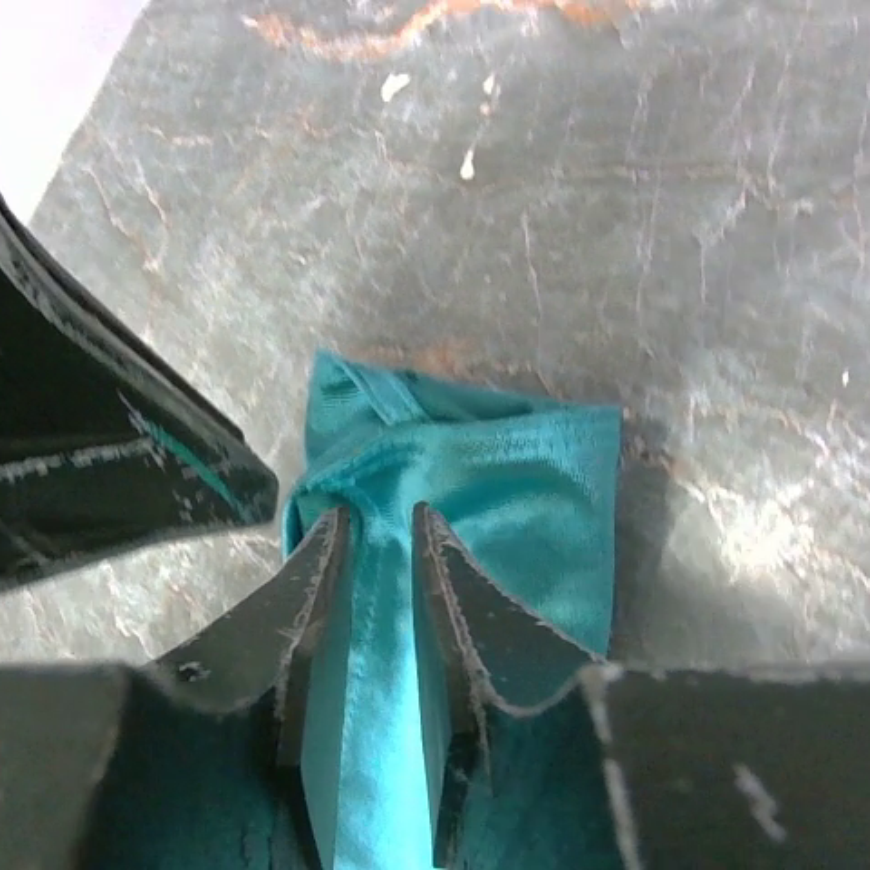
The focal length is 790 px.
Please say distance from gripper finger tip until the cloth @ (492, 454). Answer in a sentence.
I'd put it at 3.3 cm.
